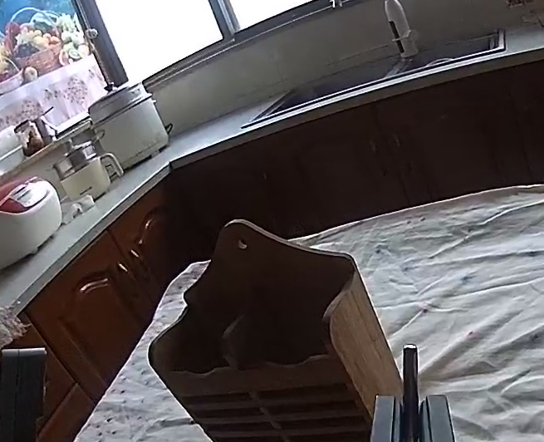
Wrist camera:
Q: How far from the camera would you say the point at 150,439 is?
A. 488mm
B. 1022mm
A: A
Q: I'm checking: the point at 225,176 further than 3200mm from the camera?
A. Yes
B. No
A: B
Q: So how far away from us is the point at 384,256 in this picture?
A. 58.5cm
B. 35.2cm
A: A
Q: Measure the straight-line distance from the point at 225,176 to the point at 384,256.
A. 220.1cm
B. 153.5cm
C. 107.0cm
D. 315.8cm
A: C
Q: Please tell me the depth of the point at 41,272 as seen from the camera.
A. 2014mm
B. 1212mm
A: B
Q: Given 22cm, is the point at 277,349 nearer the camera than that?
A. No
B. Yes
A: A
